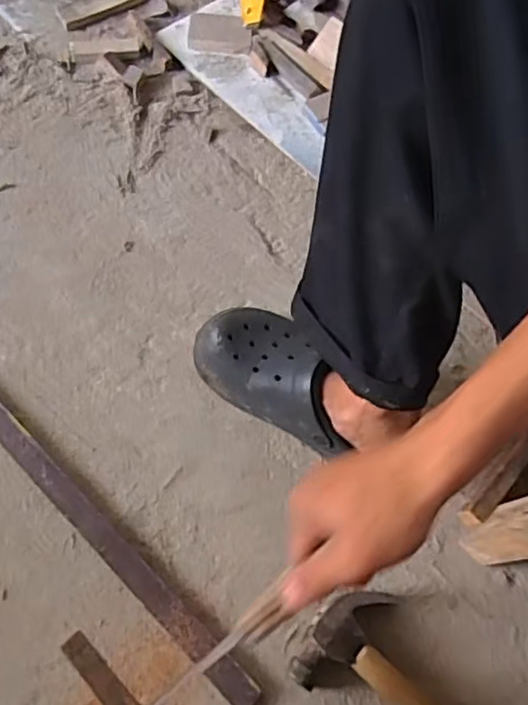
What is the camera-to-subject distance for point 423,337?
1.794 ft

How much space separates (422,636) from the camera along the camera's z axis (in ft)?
2.108

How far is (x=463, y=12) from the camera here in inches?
13.79

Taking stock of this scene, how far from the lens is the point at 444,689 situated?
0.626 m

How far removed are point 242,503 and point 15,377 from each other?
30.1 cm

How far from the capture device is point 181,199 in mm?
823

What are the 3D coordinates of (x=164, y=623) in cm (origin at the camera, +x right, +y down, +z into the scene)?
(-10.1, 26.9, 61.7)

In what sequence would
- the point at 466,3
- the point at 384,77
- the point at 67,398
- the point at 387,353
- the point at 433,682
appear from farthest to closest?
1. the point at 67,398
2. the point at 433,682
3. the point at 387,353
4. the point at 384,77
5. the point at 466,3

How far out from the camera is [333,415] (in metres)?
0.634

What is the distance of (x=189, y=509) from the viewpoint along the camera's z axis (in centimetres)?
67.5

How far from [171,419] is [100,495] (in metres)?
0.115

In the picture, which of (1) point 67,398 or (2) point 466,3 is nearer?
(2) point 466,3

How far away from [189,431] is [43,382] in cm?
18.2

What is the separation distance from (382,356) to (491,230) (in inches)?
6.89

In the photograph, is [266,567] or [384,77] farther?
[266,567]

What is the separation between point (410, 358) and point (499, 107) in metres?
0.239

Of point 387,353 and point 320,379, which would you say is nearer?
point 387,353

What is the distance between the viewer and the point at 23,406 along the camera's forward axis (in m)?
0.686

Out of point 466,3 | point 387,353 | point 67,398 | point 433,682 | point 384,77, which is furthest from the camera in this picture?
point 67,398

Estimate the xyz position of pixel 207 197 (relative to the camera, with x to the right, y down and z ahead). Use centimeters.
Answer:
(-7.8, -21.2, 82.9)

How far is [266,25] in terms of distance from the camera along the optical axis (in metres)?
0.919

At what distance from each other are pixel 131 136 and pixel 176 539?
0.548 metres

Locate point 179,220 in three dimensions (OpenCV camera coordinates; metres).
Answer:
(-0.114, -0.177, 0.807)
